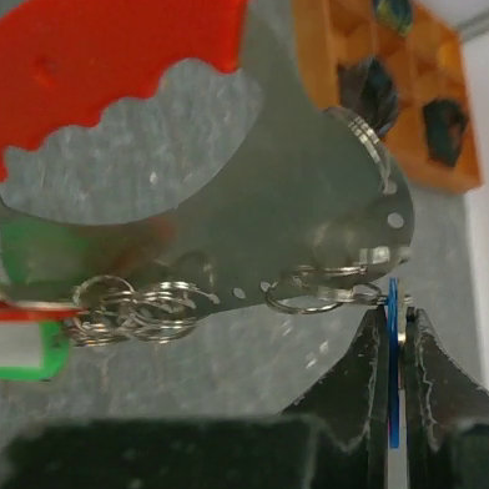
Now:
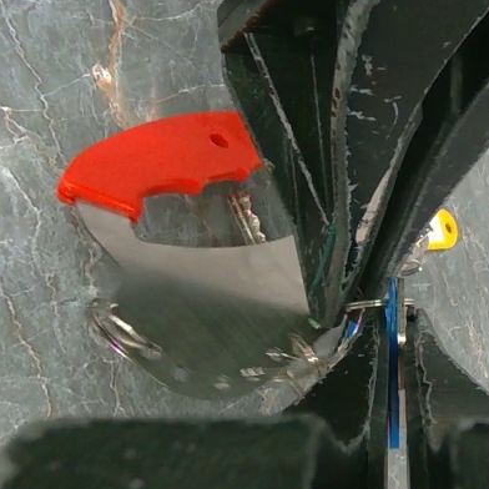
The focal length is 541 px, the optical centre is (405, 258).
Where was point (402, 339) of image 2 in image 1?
on the gripper
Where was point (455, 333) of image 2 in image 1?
hidden
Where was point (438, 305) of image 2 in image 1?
hidden
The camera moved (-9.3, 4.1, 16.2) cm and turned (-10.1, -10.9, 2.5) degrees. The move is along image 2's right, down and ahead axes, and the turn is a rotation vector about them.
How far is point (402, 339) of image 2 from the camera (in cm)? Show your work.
Match in image 1: it moves with the camera, so can't triangulate
Estimated depth ≈ 11.9 cm
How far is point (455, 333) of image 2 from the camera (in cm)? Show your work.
Match in image 1: hidden, so can't triangulate
Estimated depth ≈ 28.8 cm
